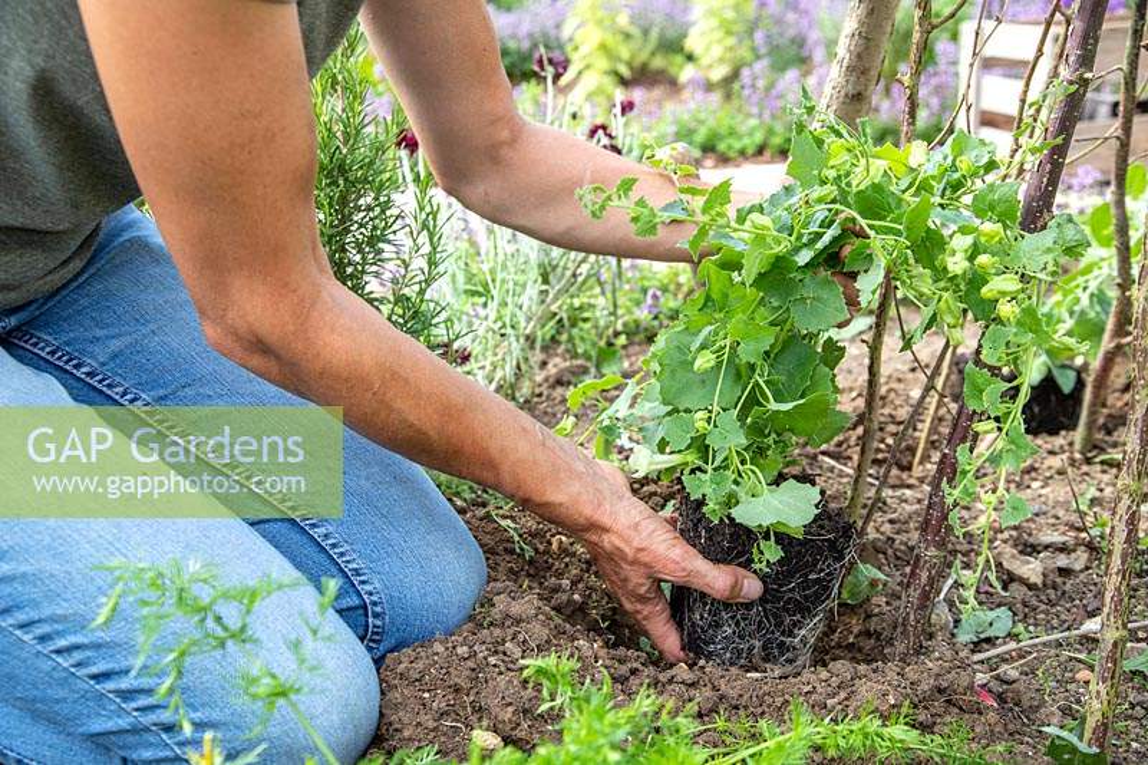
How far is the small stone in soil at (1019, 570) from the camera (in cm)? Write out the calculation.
Edge pixels: (994, 554), (1044, 579)
Actual span ≈ 9.1 cm
Apparent span = √((1044 − 994)² + (579 − 554)²) = 56 px
Focal length ≈ 1270 px
Depth = focal length × actual span ÷ apparent span = 1270 × 9.1 ÷ 56 = 206.4 cm
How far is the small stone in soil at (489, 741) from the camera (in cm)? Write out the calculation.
Edge pixels: (469, 742), (503, 742)
Actual span ≈ 3.9 cm
Apparent span = 503 − 469 = 34 px
Depth = focal length × actual span ÷ apparent span = 1270 × 3.9 ÷ 34 = 145.7 cm
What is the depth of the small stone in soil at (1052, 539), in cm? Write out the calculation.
Edge pixels: (1028, 540), (1072, 540)
Actual span ≈ 7.7 cm
Apparent span = 1072 − 1028 = 44 px
Depth = focal length × actual span ÷ apparent span = 1270 × 7.7 ÷ 44 = 222.2 cm
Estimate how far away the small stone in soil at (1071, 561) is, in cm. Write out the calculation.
Edge pixels: (1054, 564), (1089, 559)
Actual span ≈ 5.9 cm
Apparent span = √((1089 − 1054)² + (564 − 559)²) = 35 px
Depth = focal length × actual span ÷ apparent span = 1270 × 5.9 ÷ 35 = 214.1 cm
